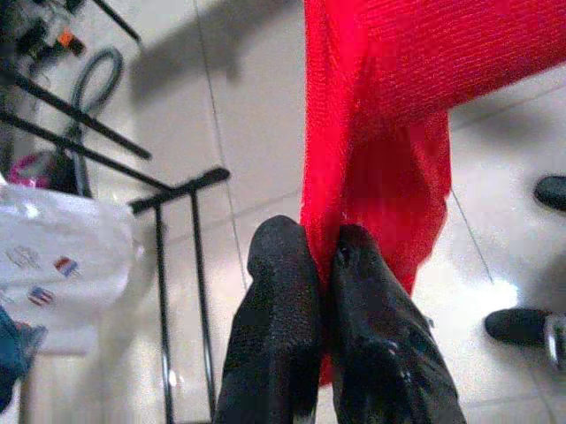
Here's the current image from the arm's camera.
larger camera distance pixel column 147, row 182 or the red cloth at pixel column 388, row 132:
pixel column 147, row 182
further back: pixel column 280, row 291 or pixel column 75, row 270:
pixel column 75, row 270
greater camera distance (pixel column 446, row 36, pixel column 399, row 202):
pixel column 399, row 202
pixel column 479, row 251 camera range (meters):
0.683
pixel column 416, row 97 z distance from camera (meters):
0.071
